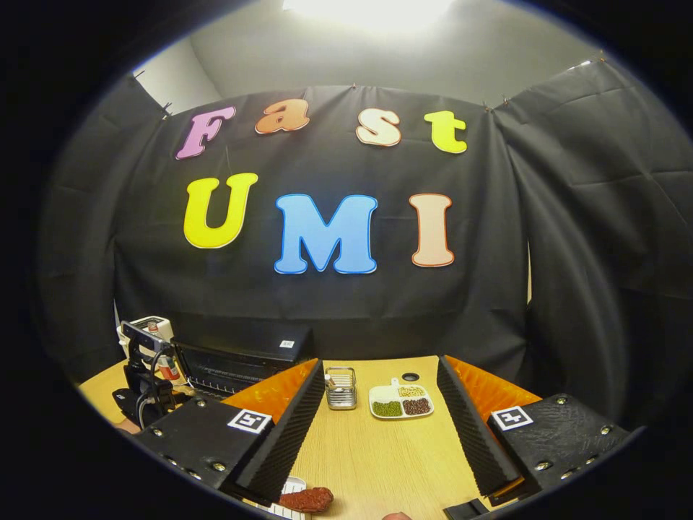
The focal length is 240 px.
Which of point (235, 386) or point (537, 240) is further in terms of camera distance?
point (537, 240)

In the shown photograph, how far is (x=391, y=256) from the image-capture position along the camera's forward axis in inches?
29.34

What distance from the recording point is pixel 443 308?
73.2 cm

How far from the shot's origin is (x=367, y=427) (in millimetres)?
365

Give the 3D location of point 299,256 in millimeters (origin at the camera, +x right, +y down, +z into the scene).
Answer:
(-154, -12, 748)

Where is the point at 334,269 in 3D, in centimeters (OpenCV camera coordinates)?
(-3.9, 3.6, 74.7)

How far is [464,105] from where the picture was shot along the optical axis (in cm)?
79.4

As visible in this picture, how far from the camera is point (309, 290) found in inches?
29.33

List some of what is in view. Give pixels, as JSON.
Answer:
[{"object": "food", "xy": [306, 498]}]

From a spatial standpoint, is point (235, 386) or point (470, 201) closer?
point (235, 386)

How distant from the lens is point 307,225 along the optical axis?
751 millimetres

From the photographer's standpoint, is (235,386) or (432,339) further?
(432,339)

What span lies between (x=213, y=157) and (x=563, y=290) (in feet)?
4.668

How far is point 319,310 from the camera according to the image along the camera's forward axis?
2.431ft

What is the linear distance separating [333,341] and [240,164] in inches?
32.23

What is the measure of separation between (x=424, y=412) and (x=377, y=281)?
47.2 cm

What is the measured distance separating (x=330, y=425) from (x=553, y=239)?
90.9 cm

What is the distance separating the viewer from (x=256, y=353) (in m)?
0.412
